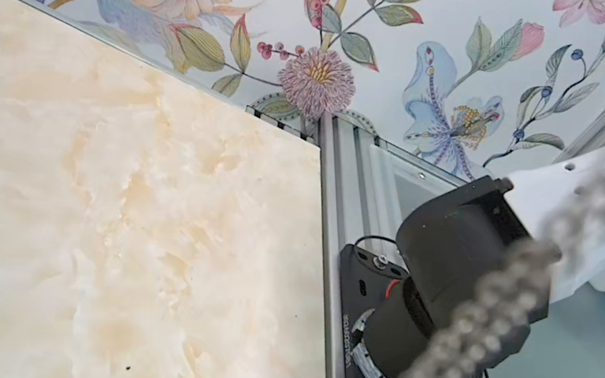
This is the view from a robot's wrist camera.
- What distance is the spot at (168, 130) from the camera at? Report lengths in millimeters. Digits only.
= 476
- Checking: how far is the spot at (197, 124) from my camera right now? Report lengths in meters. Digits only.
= 0.502
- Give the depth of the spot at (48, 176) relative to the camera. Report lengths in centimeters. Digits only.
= 36.8
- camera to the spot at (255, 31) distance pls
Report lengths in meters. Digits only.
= 0.595
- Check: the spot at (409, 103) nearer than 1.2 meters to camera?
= yes
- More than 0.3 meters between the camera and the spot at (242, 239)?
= yes
